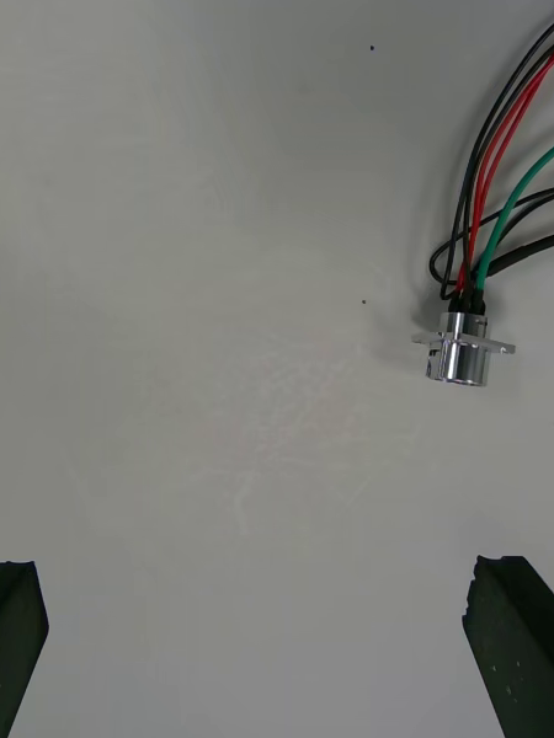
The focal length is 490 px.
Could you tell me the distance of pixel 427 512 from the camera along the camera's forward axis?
0.840 feet

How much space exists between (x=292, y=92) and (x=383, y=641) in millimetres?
296

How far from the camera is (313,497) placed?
263 mm

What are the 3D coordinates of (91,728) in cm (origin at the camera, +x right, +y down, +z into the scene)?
(-13.5, 26.2, 35.1)

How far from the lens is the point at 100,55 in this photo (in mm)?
209

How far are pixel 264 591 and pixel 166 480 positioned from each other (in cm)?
8.9

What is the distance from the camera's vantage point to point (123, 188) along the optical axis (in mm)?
226

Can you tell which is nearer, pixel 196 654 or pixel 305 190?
pixel 305 190

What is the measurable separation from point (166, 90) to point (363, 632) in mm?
307

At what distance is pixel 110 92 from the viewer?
8.40 inches

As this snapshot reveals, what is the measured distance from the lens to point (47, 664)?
1.110 ft

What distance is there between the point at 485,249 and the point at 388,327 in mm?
54

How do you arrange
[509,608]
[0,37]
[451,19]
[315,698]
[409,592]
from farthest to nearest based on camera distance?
[315,698], [409,592], [0,37], [451,19], [509,608]

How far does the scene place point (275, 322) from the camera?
236 millimetres

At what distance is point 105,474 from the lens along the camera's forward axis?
280 mm

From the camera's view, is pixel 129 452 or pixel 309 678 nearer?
pixel 129 452

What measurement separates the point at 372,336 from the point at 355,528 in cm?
10.8

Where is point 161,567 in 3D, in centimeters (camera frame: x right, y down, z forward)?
(-7.0, 12.1, 29.4)

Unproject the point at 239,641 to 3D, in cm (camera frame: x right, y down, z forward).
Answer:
(-2.3, 17.0, 30.3)

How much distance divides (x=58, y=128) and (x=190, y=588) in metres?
0.264

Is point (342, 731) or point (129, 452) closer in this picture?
point (129, 452)

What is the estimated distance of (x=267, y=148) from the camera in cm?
21.2

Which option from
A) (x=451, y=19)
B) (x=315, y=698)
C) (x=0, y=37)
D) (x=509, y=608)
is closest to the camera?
(x=509, y=608)
